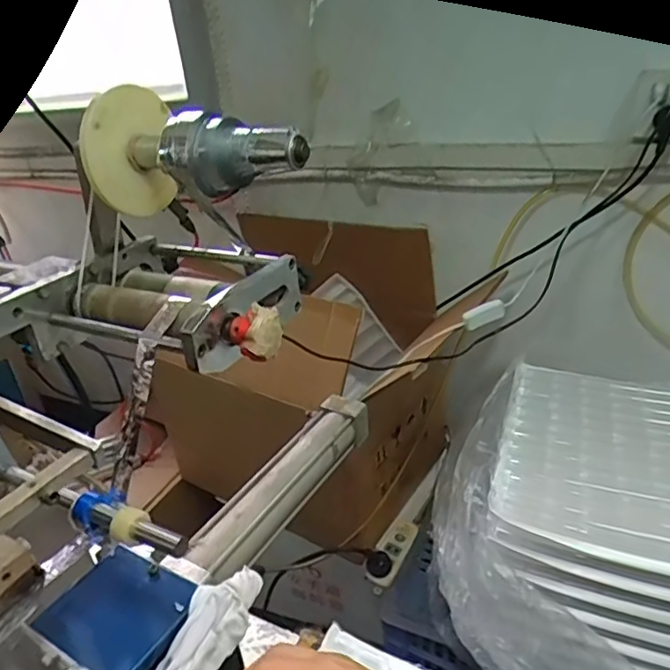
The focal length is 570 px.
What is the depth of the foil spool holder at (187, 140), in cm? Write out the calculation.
Edges: (87, 107), (302, 168)
True size: about 16.4 cm
Apparent size = sqrt((302 - 87)^2 + (168 - 107)^2) = 223 px
Distance = focal length * true size / apparent size = 570 * 16.4 / 223 = 41.9 cm
